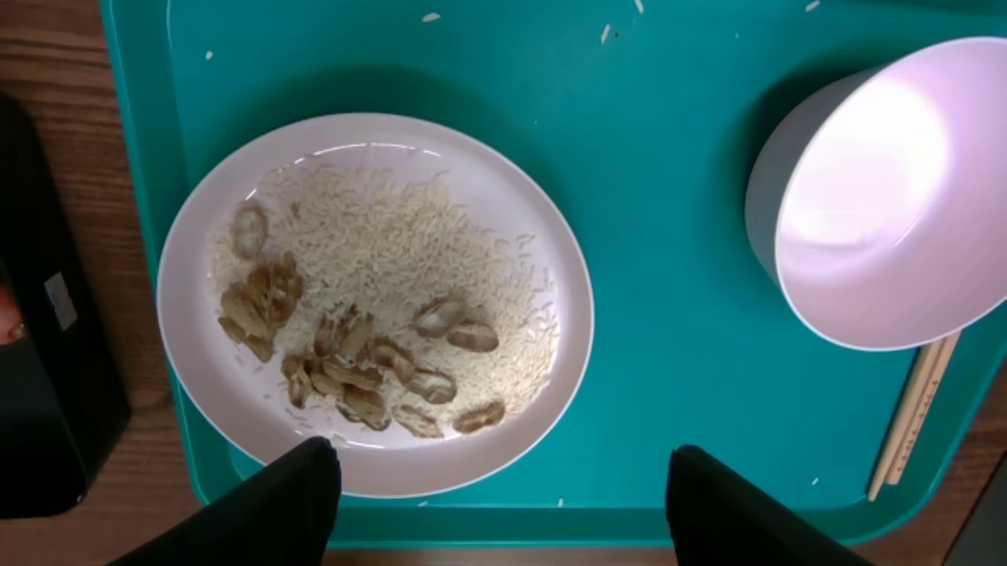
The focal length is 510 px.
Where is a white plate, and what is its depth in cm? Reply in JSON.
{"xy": [397, 466], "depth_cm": 26.3}
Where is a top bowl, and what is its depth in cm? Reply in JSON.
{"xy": [875, 202], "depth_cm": 23.4}
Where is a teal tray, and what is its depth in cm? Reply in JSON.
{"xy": [634, 118], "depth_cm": 21.6}
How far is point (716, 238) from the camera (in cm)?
24.0
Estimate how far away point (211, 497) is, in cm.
26.0
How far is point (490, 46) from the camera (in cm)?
20.1
